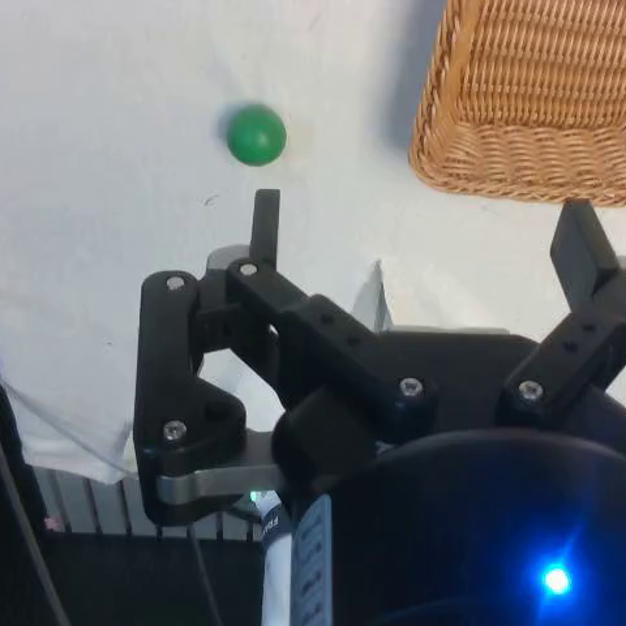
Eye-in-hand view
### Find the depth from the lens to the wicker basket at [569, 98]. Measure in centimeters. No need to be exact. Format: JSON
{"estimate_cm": 57}

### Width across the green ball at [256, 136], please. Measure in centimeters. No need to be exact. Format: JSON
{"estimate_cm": 4}

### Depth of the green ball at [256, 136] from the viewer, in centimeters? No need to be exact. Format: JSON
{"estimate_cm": 57}

